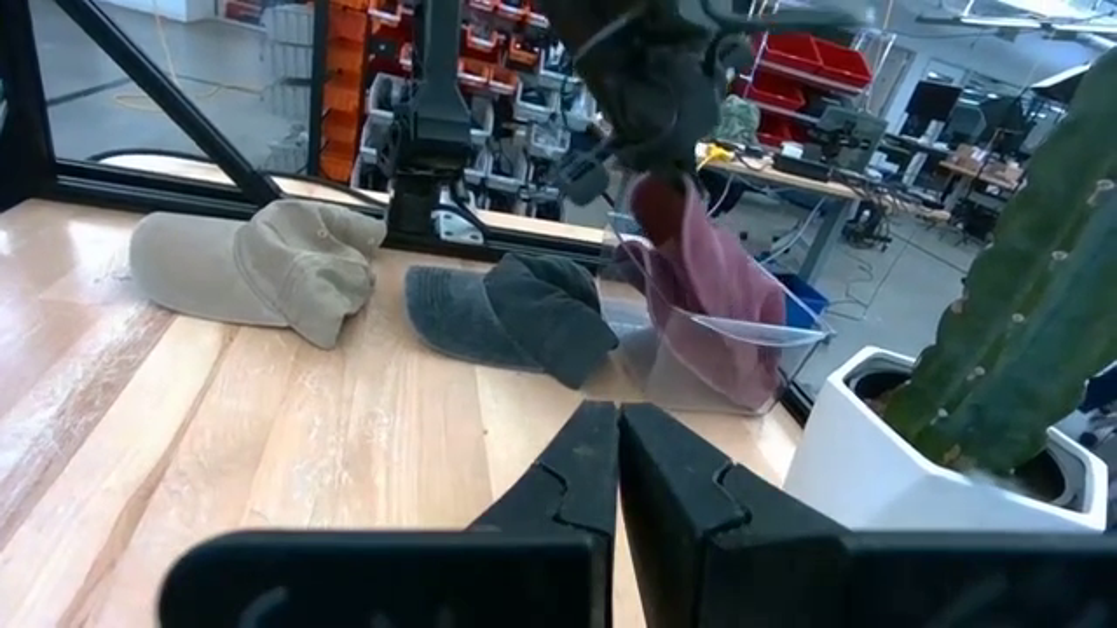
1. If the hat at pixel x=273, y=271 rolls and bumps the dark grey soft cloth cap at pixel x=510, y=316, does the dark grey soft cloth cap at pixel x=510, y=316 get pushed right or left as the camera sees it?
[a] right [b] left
a
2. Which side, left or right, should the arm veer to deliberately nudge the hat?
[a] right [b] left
b
